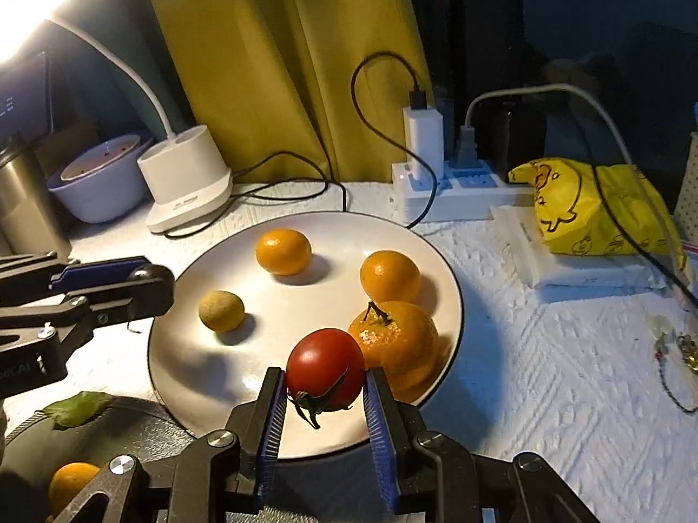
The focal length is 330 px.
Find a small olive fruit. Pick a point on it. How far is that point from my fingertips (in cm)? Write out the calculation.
Where the fingertips would meet: pixel (327, 380), depth: about 12.9 cm
Small olive fruit: pixel (222, 311), depth: about 18.8 cm
Ahead = object depth - fingertip depth = 18.8 - 12.9 = 5.9 cm
Right of the fingertips: about -6.1 cm
Down from the fingertips: about -2.3 cm
Distance = sqrt(ahead^2 + right^2 + down^2) = sqrt(5.9^2 + (-6.1)^2 + (-2.3)^2) = 8.8 cm
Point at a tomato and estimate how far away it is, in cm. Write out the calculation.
Location: (326, 371)
Edges: (290, 396), (361, 350)
Size in the image = sqrt((361 - 290)^2 + (396 - 350)^2) = 85 px
Physical size: about 3.1 cm
Depth = focal length * physical size / size in the image = 330 * 3.1 / 85 = 12.0 cm
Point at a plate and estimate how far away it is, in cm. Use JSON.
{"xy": [199, 368], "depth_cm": 18.1}
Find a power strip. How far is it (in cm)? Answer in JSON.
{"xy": [448, 195], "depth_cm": 24.7}
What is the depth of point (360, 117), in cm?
26.8
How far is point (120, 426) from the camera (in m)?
0.16
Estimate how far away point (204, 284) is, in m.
0.22
